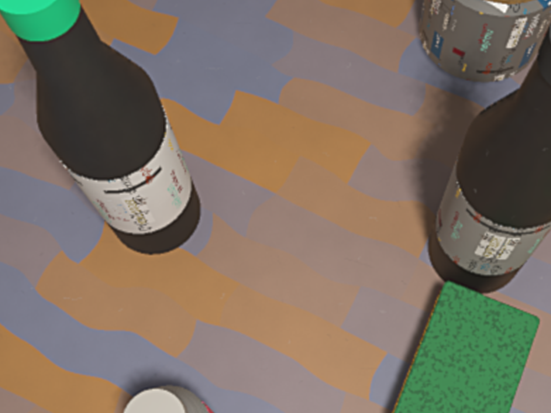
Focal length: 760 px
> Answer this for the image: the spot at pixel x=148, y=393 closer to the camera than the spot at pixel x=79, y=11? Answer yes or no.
no
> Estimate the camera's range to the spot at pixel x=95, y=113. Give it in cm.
34.7
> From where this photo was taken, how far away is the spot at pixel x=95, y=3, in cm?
57.4
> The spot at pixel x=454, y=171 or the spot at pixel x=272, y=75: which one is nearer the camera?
spot at pixel x=454, y=171
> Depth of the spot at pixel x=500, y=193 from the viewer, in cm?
34.2
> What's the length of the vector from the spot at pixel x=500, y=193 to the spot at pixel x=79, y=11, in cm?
19.7
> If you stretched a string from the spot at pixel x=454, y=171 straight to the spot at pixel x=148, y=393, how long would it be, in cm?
18.6
